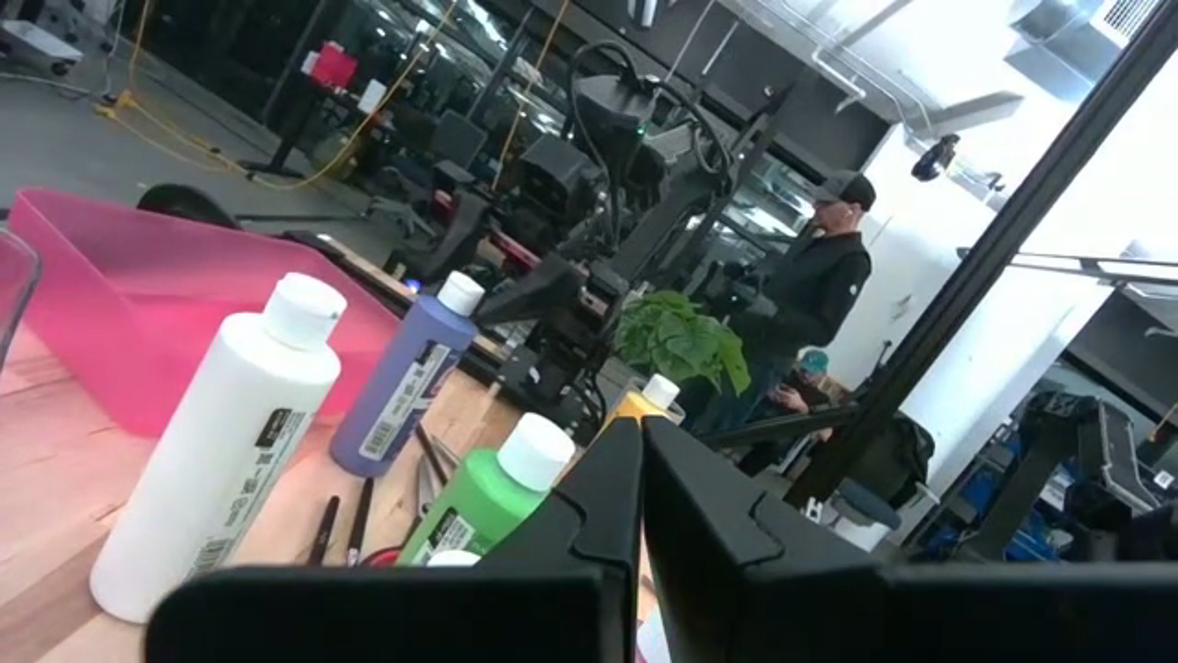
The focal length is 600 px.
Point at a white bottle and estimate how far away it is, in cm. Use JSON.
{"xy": [267, 371], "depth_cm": 23.2}
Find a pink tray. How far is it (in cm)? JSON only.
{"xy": [150, 275], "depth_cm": 47.6}
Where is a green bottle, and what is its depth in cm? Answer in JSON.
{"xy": [497, 488], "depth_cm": 24.7}
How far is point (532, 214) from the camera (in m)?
0.47
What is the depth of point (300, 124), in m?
4.13
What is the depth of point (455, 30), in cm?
398.0
